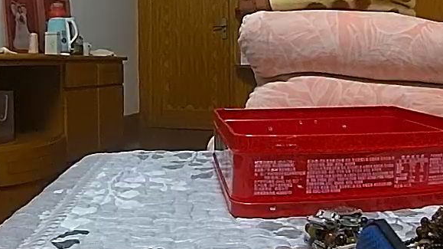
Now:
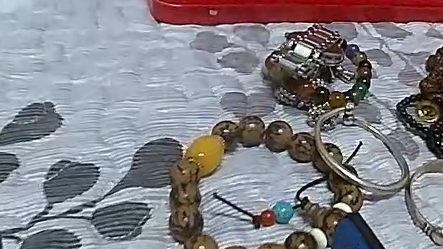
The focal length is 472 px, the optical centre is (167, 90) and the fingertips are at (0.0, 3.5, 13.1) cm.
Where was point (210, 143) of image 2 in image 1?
out of view
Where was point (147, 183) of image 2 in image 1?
out of view
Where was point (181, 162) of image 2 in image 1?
out of view
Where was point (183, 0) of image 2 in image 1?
[251, 199]
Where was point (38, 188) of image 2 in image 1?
out of view
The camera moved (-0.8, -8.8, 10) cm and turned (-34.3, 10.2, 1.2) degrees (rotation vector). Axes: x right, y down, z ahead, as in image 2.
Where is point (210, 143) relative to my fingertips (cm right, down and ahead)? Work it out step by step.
Same point in image 1: out of view, so can't triangulate
Depth ≈ 17.6 cm
Right of the camera = (x − centre x) × depth / focal length = (210 − 167) × 17.6 / 472 = 1.6 cm
Down from the camera = (y − centre y) × depth / focal length = (143 − 90) × 17.6 / 472 = 2.0 cm
From the fingertips = (right, down, depth) − fingertips = (1.6, 2.0, 17.6) − (0.0, 3.5, 13.1) = (1.6, -1.5, 4.5) cm
Would the fingertips close on that exact spot? no
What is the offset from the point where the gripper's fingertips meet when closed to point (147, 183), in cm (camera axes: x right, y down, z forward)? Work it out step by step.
Same point in image 1: out of view, so can't triangulate
Depth ≈ 17.0 cm
Right of the camera = (x − centre x) × depth / focal length = (147 − 167) × 17.0 / 472 = -0.7 cm
Down from the camera = (y − centre y) × depth / focal length = (183 − 90) × 17.0 / 472 = 3.3 cm
From the fingertips = (right, down, depth) − fingertips = (-0.7, 3.3, 17.0) − (0.0, 3.5, 13.1) = (-0.7, -0.2, 3.9) cm
Would the fingertips close on that exact spot? no
